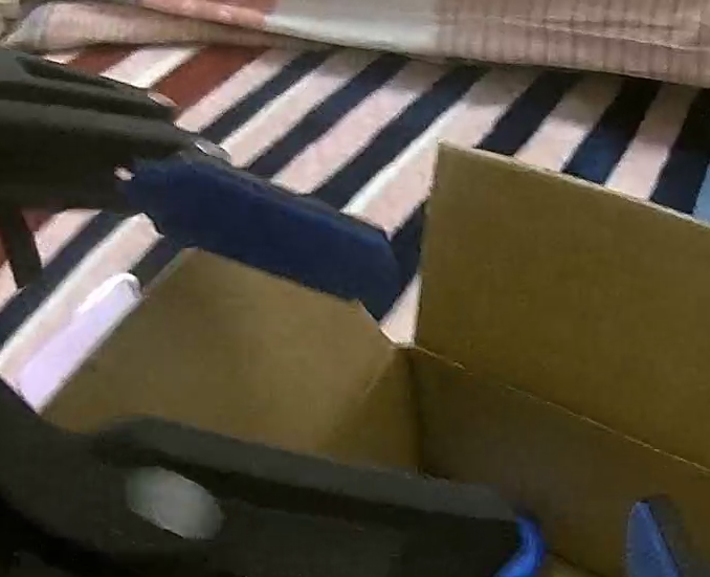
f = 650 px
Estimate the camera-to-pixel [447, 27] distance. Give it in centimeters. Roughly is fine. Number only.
47

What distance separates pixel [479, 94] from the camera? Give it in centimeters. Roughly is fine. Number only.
50

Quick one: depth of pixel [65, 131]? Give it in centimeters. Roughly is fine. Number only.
11

